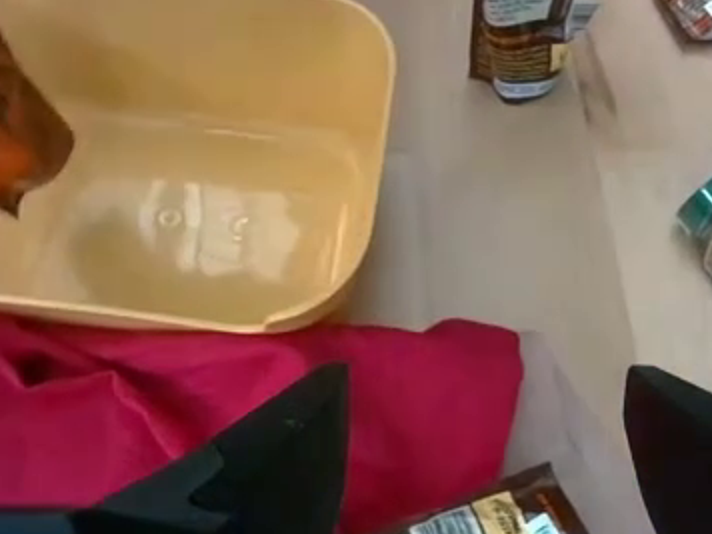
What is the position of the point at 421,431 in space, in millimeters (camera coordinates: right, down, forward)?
(25, 63, 244)

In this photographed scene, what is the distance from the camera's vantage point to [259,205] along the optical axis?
32.4cm

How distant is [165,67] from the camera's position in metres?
0.32

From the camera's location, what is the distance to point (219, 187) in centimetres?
32.9

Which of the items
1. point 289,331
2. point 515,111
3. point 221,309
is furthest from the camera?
point 515,111

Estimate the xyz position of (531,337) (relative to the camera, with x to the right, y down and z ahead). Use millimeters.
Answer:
(79, 32, 285)

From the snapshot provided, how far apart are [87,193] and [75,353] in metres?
0.10

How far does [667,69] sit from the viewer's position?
35.7cm

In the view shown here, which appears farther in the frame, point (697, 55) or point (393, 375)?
point (697, 55)

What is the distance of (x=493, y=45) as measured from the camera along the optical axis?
322 mm

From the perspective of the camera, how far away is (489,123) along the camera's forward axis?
13.53 inches

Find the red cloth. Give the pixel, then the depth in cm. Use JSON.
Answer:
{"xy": [169, 415], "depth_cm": 26.1}

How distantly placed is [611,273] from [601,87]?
116mm

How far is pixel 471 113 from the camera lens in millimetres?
347

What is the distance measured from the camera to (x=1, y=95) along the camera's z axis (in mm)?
244

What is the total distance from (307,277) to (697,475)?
0.781 feet

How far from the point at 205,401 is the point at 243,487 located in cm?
20.9
